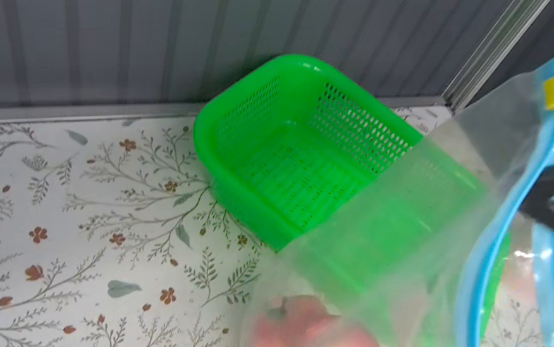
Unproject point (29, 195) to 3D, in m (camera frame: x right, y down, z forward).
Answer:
(-0.263, 0.023, 0.467)

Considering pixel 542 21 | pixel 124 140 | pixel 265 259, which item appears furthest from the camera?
pixel 542 21

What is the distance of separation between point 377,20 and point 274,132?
0.23 m

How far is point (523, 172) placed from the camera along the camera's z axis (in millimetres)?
156

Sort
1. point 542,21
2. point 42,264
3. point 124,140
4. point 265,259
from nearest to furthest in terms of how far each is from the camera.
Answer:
1. point 42,264
2. point 265,259
3. point 124,140
4. point 542,21

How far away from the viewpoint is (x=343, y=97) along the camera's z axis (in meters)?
0.60

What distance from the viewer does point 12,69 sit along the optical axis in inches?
19.23

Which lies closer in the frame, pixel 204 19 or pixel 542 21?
pixel 204 19

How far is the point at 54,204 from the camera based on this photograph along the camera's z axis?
0.47m

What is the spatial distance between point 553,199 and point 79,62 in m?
0.50

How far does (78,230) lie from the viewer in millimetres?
460

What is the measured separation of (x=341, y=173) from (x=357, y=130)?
0.06m

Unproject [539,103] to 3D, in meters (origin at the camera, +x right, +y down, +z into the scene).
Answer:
(0.107, -0.026, 0.169)

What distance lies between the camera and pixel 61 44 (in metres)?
0.49

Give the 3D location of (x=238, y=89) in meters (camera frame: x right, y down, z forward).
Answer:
(-0.045, -0.093, 0.518)

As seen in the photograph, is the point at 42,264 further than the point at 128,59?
No

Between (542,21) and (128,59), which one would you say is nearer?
(128,59)

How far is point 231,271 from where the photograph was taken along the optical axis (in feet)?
1.59

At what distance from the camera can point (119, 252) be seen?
1.505 feet

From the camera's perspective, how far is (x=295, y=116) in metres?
0.64

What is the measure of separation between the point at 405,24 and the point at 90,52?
46.4 cm

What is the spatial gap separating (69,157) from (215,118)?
0.18m

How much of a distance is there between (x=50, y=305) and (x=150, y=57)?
28.9 centimetres
